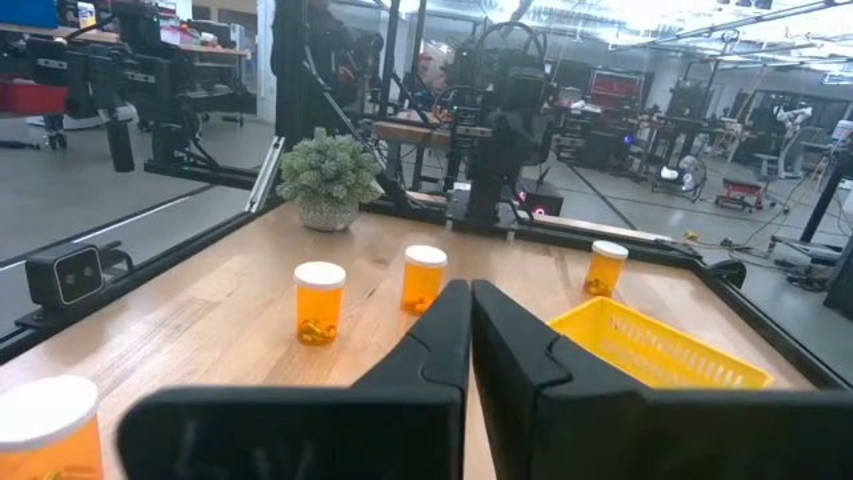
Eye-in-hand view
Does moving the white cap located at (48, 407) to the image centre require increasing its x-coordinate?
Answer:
Yes
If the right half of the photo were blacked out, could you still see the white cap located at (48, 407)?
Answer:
Yes
